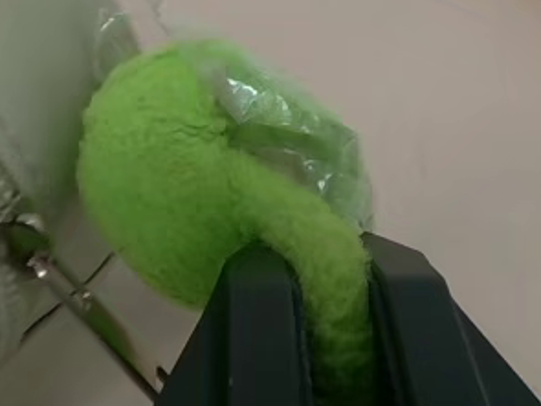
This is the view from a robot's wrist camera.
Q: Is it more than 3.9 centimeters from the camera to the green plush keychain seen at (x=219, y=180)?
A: Yes
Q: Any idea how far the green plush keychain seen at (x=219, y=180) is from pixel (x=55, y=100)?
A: 3.2 centimeters
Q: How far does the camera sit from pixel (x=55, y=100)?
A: Pixel (x=55, y=100) sits about 10.8 centimeters away.
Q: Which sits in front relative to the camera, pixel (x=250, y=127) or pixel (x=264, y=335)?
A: That's pixel (x=264, y=335).
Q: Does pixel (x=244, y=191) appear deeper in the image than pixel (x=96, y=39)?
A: No
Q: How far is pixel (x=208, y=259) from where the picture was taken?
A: Looks like 9.8 centimeters.
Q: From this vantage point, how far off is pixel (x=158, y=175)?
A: Depth: 9.5 centimeters.
